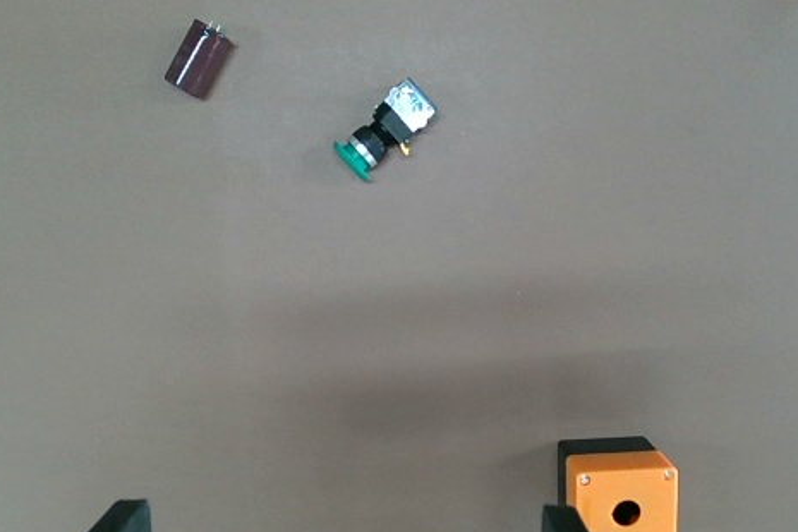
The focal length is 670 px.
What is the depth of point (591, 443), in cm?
55.6
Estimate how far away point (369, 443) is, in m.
0.564
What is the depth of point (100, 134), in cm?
52.6
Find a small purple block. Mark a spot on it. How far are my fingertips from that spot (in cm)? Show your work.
Where the fingertips would meet: pixel (351, 519), depth ~ 16.4 cm
Small purple block: pixel (203, 52), depth ~ 49.5 cm
Ahead = object depth - fingertip depth = 49.5 - 16.4 = 33.1 cm
Right of the fingertips ~ -13.3 cm
Down from the fingertips ~ -22.8 cm
Total distance = sqrt(ahead**2 + right**2 + down**2) = sqrt(33.1**2 + (-13.3)**2 + (-22.8)**2) = 42.3 cm
